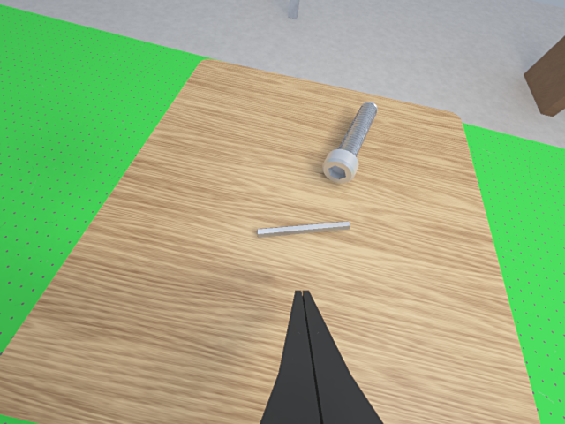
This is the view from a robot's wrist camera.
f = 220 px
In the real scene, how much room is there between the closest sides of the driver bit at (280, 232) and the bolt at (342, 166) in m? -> Roughly 0.04 metres.
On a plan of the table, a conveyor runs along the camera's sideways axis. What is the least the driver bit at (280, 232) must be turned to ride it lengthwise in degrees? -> Roughly 8 deg.
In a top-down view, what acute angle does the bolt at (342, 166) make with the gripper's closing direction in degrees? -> Roughly 63 deg.
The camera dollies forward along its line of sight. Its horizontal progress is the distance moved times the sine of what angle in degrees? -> Roughly 27 deg.
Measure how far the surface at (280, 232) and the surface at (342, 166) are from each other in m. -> Roughly 0.08 metres.
